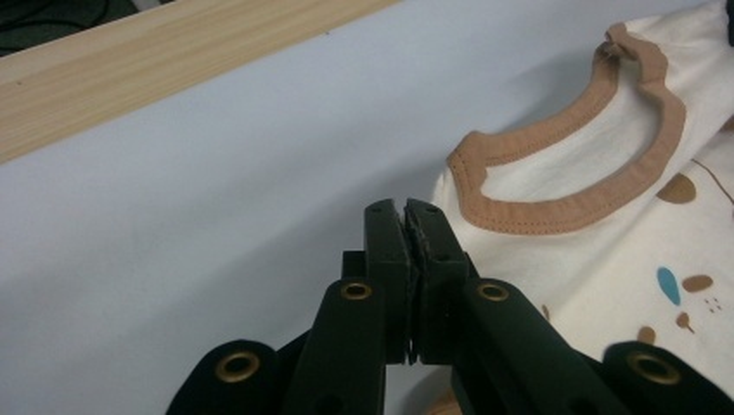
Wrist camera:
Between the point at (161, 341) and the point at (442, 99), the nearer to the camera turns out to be the point at (161, 341).
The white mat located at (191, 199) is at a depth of 16.9 cm.
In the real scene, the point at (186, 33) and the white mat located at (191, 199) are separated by 13.2 cm, point to point.
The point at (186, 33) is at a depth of 23.8 cm.
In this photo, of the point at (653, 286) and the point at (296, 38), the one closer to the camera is the point at (653, 286).
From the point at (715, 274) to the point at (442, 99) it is 14.8 cm.
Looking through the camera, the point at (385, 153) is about 18.7 cm away.
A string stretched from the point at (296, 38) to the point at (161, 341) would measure 19.4 cm.
